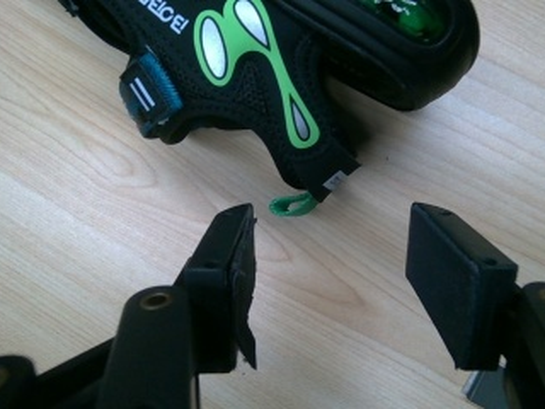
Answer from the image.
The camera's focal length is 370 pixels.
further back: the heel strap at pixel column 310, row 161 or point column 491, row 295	The heel strap at pixel column 310, row 161.
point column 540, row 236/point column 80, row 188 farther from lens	Point column 80, row 188.
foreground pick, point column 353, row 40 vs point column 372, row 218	Point column 353, row 40.
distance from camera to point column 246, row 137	7.1 inches.
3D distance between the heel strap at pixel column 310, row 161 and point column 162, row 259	3.8 inches.
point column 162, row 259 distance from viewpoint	7.3 inches.
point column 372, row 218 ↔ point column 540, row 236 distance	3.0 inches.
